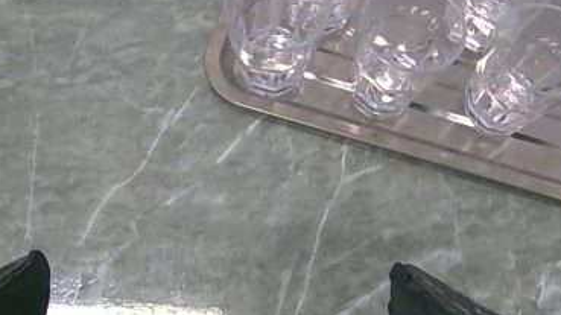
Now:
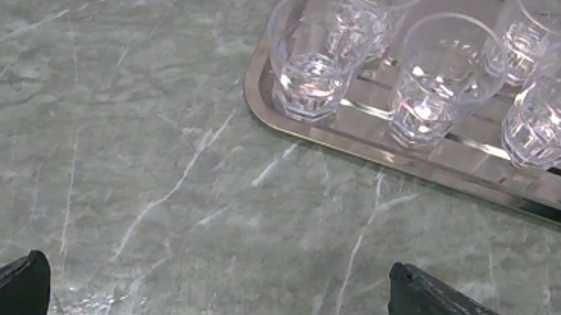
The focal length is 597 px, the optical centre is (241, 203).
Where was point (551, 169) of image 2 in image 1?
[514, 135]
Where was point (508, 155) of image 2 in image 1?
[472, 123]
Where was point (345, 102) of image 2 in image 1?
[308, 75]
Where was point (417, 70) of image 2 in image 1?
[379, 40]
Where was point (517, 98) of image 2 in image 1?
[478, 64]
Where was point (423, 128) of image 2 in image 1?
[386, 98]
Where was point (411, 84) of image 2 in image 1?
[371, 55]
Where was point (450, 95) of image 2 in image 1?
[413, 64]
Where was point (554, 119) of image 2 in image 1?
[515, 84]
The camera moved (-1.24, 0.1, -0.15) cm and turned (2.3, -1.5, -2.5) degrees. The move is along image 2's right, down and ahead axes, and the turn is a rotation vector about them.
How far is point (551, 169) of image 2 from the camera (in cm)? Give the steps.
Same point in image 1: (514, 135)
Lens distortion: small
Corrected for the turn = (514, 135) rotated by (-2.3, 1.5, 2.5) degrees = (534, 171)
Parallax in x = 534 − 551 = -17 px
Pixels from centre = 534 − 241 = 293 px
Depth = (focal length × move right − pixels from centre × move ahead) / parallax = (597 × (-1.24) − 293 × (-0.15)) / (-17) = (-740.28 − (-43.95)) / (-17) = -696.33 / (-17) = 41.0 cm
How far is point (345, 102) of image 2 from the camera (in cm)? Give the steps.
Same point in image 1: (308, 75)
Lens distortion: small
Corrected for the turn = (308, 75) rotated by (-2.3, 1.5, 2.5) degrees = (328, 103)
Parallax in x = 328 − 345 = -17 px
Pixels from centre = 328 − 241 = 87 px
Depth = (focal length × move right − pixels from centre × move ahead) / parallax = (597 × (-1.24) − 87 × (-0.15)) / (-17) = (-740.28 − (-13.05)) / (-17) = -727.23 / (-17) = 42.8 cm
